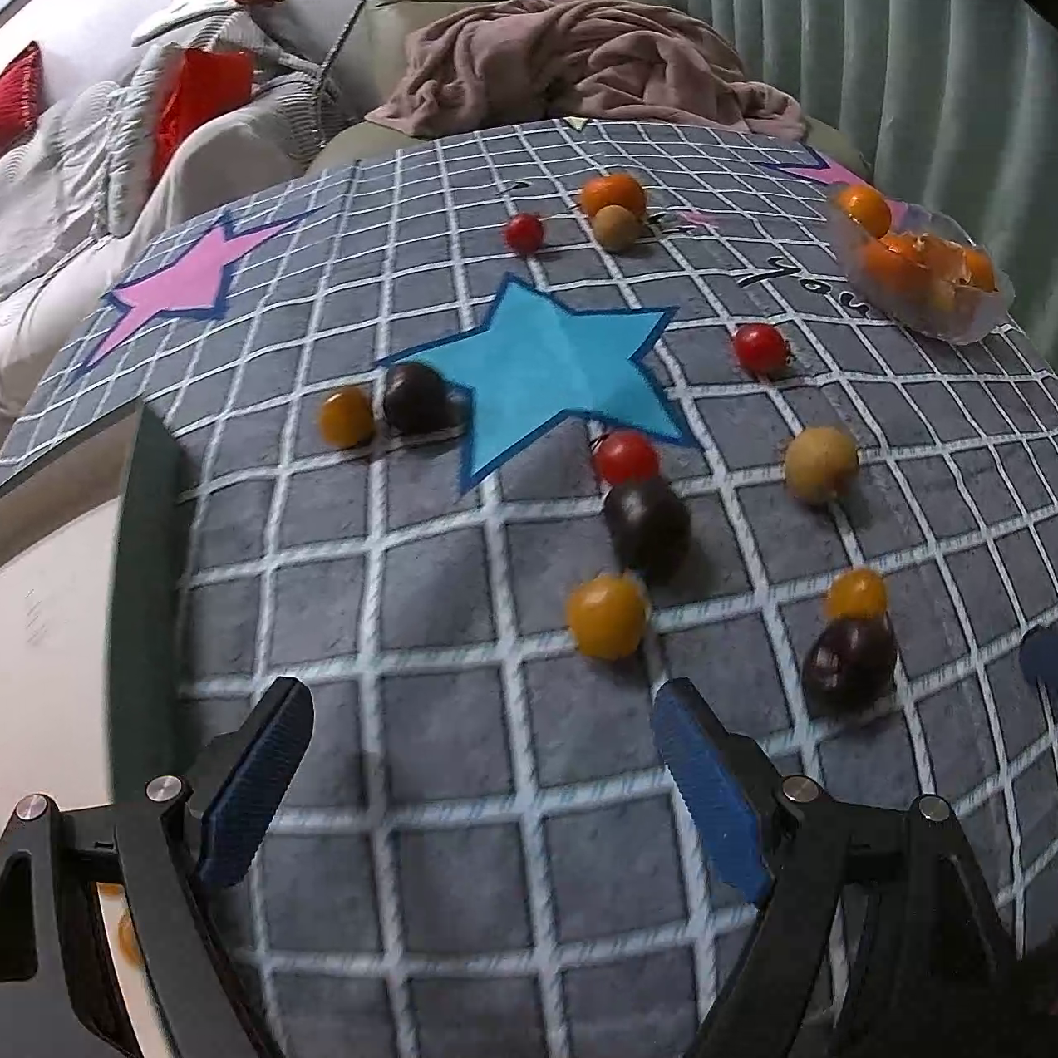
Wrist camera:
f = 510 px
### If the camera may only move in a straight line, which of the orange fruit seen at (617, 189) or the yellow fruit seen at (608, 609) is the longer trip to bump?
the orange fruit

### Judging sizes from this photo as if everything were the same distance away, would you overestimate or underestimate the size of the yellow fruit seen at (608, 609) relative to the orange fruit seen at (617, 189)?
overestimate

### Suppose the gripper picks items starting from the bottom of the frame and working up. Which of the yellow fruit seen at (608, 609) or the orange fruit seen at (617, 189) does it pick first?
the yellow fruit

